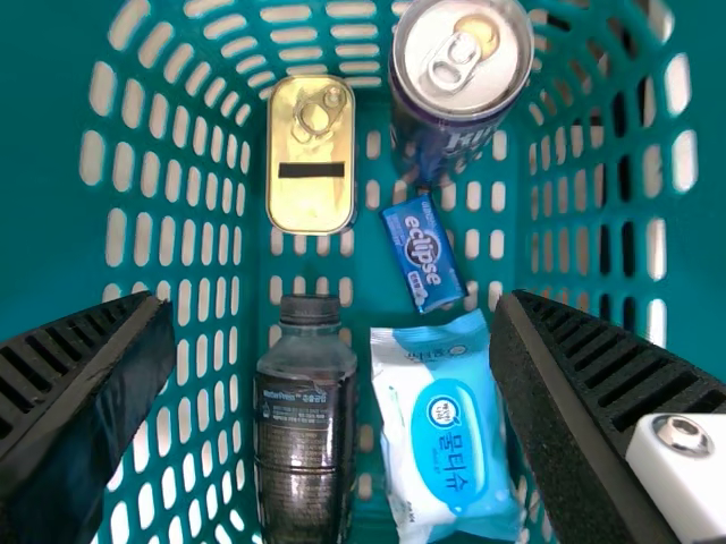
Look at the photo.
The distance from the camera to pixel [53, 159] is 16.1 cm.
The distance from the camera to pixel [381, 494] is 32.5 cm.
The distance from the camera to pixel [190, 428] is 25.3 cm.
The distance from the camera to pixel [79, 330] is 9.5 cm.
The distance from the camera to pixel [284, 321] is 28.2 cm.
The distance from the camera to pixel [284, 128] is 28.0 cm.
